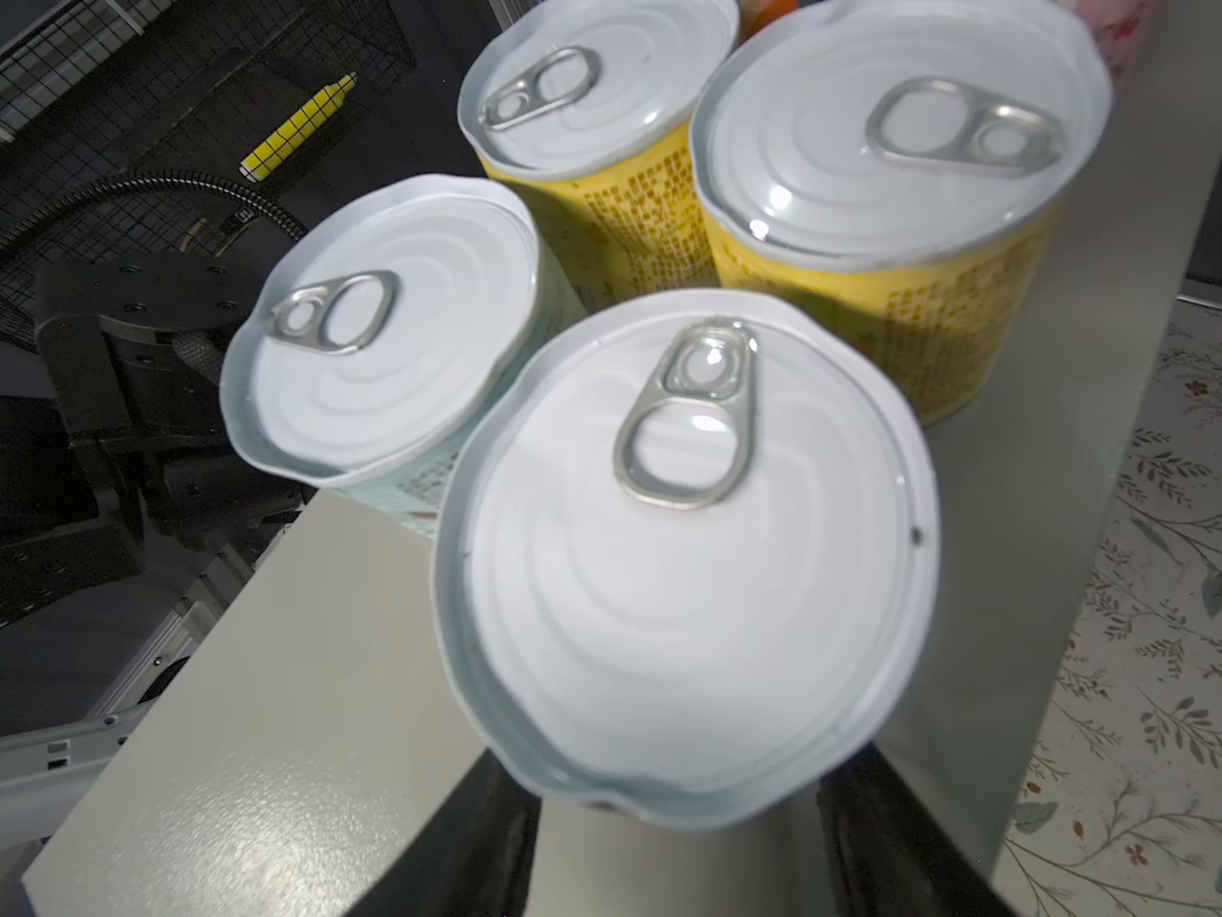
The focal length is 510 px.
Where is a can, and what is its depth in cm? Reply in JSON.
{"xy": [686, 562], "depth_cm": 7.4}
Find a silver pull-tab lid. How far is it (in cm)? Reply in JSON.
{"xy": [702, 377], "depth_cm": 8.6}
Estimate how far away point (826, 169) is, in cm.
9.9
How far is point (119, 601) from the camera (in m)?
0.591
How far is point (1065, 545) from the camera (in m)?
0.116
